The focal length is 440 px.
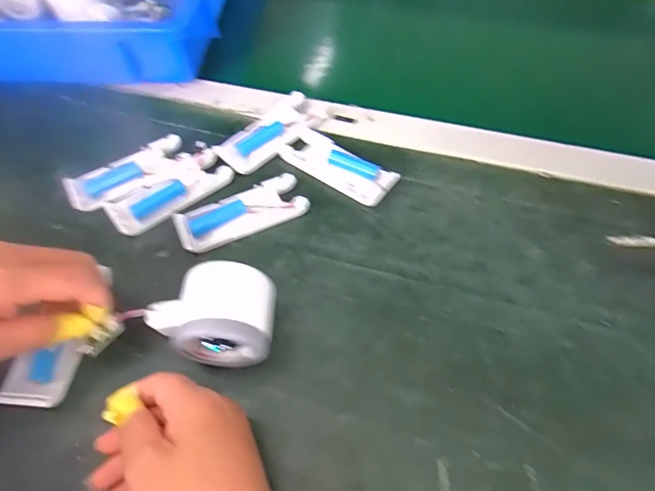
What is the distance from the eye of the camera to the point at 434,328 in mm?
318

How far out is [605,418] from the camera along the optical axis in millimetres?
279

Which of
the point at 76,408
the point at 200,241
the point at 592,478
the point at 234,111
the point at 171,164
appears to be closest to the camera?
the point at 592,478

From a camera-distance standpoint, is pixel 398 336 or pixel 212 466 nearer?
pixel 212 466

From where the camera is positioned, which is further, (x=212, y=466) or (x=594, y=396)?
(x=594, y=396)

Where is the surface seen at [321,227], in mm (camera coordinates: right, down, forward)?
(-5, -15, 371)

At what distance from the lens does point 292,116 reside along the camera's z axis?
0.427 meters

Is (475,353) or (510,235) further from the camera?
(510,235)

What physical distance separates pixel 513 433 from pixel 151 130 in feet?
1.348

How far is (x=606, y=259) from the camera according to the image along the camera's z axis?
1.123ft

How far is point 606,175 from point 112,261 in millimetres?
429

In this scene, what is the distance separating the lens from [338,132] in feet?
1.402

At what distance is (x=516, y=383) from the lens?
0.295 meters

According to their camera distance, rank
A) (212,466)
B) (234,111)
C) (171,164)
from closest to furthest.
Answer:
1. (212,466)
2. (171,164)
3. (234,111)

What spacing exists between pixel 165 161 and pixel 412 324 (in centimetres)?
26.2

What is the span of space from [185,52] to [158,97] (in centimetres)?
5.7

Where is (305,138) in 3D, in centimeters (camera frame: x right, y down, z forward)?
(-2.1, -10.3, 42.1)

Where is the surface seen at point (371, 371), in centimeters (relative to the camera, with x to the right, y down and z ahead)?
(3.1, 8.7, 30.2)

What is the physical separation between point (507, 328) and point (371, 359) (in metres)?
0.101

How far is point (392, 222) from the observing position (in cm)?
37.1

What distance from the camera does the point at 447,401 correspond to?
0.955 ft

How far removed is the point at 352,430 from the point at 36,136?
0.425 meters

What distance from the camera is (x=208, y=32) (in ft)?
1.498
